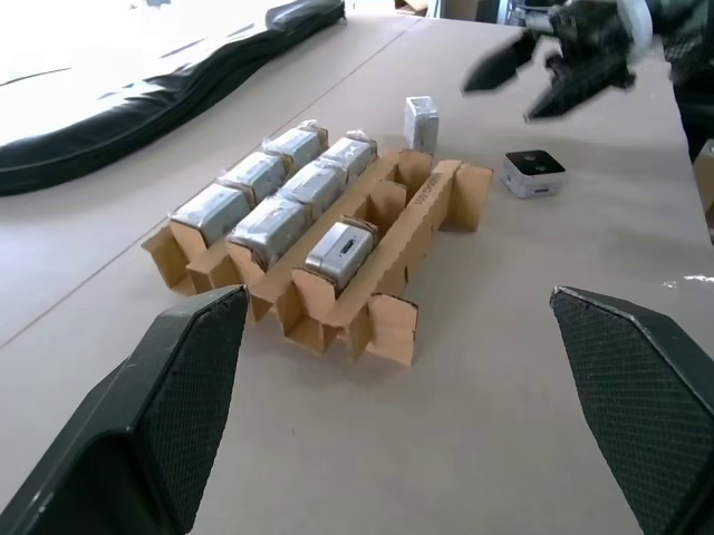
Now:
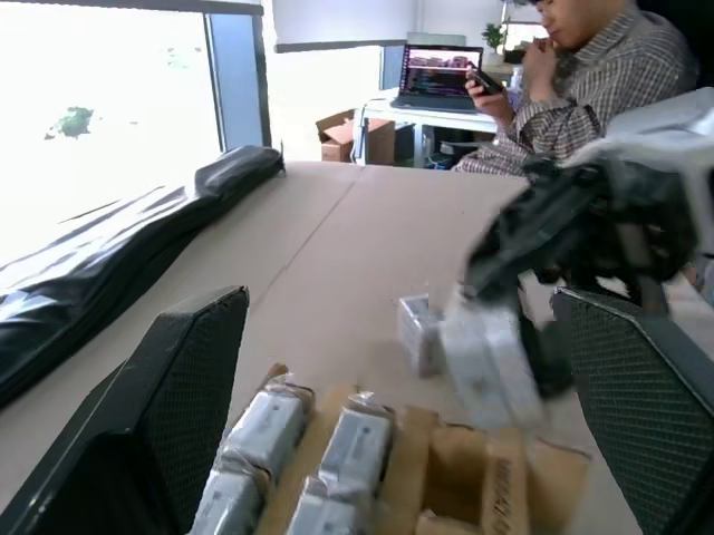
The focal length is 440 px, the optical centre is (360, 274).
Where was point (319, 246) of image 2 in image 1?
[361, 76]
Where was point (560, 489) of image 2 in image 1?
[471, 189]
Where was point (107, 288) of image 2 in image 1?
[198, 85]
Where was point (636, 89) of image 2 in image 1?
out of view
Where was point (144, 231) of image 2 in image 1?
[222, 49]
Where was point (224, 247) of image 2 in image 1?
[285, 73]
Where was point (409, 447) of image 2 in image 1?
[382, 164]
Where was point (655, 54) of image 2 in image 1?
out of view
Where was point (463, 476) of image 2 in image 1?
[414, 185]
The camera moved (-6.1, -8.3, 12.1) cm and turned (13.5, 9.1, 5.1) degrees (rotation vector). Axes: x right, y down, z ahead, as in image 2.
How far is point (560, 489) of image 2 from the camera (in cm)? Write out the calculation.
Same point in image 1: (471, 189)
Lens distortion: small
With the camera's turn undone = (471, 189) rotated by (-13.5, -9.1, -5.1) degrees = (394, 289)
Parallax in y = 289 - 489 = -200 px
Pixels from centre = 289 - 274 = 15 px
Depth = (focal length · move down - pixels from centre · move ahead) / parallax = (440 · (-8.3) - 15 · 12.1) / (-200) = (-3652 - 181.5) / (-200) = -3833.5 / (-200) = 19.2 cm
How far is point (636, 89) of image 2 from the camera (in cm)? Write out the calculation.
Same point in image 1: out of view, so can't triangulate
Estimated depth ≈ 79.7 cm
